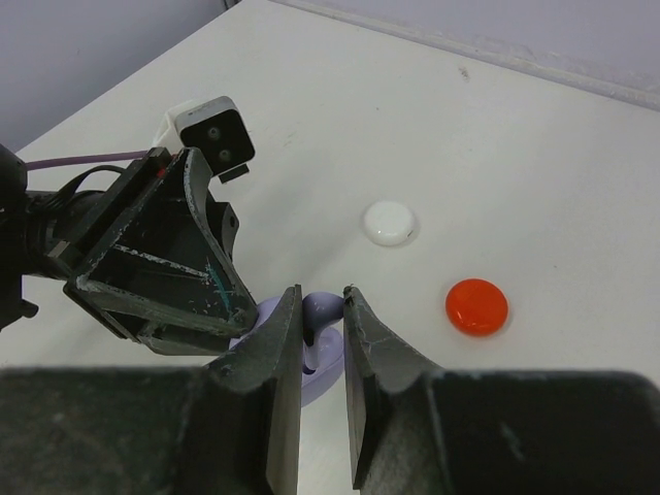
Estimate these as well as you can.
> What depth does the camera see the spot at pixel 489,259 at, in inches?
The camera is 14.4 inches from the spot at pixel 489,259.
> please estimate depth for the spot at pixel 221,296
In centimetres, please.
Roughly 17.2 centimetres.
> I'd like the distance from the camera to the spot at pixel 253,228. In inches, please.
It's 16.7 inches away.
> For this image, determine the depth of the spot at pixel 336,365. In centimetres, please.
The depth is 17.7 centimetres.
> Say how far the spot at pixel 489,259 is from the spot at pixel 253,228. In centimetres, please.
They're about 23.5 centimetres apart.
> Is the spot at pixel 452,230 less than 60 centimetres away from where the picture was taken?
Yes
